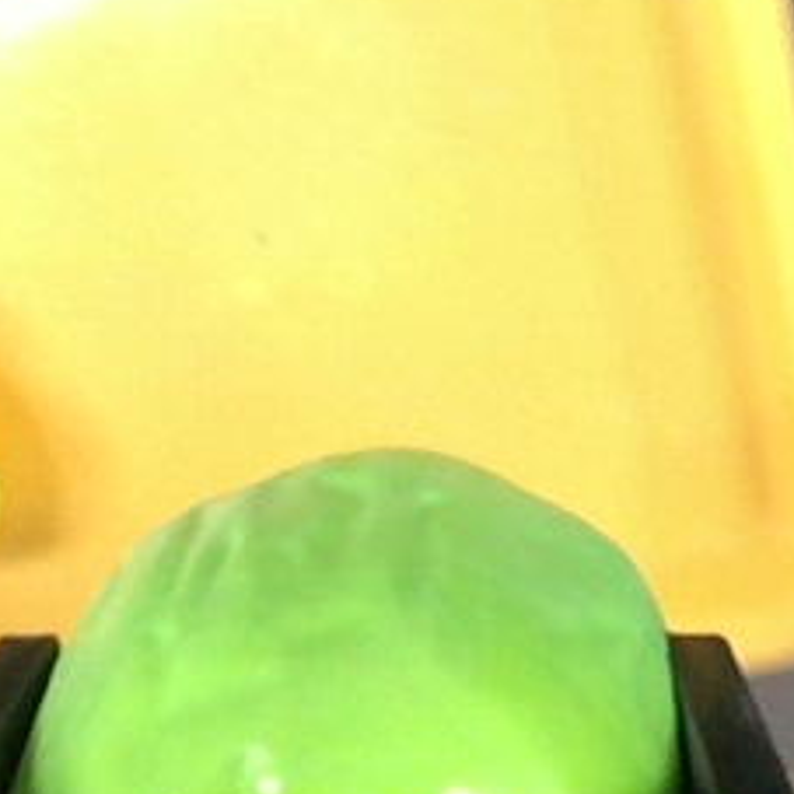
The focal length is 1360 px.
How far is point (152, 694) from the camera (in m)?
0.11
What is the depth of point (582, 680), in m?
0.11
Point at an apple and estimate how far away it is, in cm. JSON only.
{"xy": [330, 774], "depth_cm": 10.2}
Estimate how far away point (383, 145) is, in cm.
39.3
